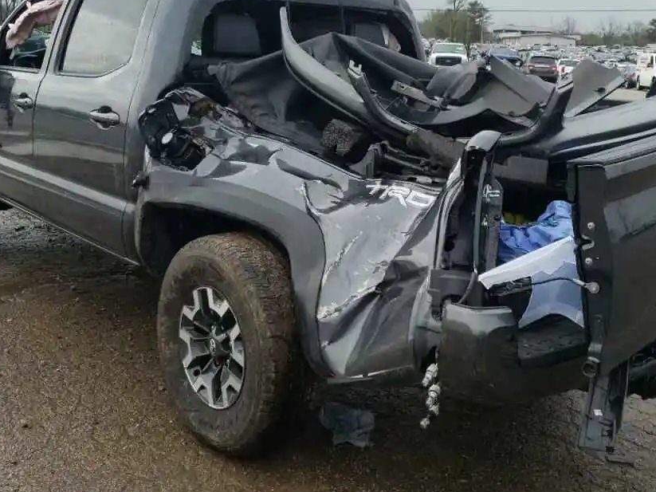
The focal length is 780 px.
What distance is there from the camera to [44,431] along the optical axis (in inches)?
133

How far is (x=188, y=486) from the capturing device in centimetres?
305

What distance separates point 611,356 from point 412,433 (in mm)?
1331

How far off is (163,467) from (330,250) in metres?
1.14

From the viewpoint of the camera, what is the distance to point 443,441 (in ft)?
11.3

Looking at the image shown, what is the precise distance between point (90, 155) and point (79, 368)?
1.08 meters

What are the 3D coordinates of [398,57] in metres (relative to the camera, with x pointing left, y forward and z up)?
(-0.35, 3.82, 0.94)

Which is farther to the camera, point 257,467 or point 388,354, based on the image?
point 257,467

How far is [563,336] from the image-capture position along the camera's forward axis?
246cm

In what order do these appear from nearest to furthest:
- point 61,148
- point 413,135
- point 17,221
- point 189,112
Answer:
point 413,135
point 189,112
point 61,148
point 17,221

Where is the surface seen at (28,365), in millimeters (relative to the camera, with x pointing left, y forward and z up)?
(1514, 4019, -600)

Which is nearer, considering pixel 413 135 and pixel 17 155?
pixel 413 135

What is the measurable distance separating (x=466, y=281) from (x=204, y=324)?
133cm

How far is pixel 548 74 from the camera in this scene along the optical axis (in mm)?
31271

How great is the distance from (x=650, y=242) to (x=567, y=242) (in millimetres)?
260

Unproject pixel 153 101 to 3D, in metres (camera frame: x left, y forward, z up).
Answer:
(0.80, 3.58, 0.67)

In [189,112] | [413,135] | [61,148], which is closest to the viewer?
[413,135]

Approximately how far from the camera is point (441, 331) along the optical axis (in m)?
2.37

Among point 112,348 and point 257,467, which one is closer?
point 257,467

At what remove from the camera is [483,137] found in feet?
7.87

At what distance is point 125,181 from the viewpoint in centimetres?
375

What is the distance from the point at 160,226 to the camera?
144 inches

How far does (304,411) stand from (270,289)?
54cm
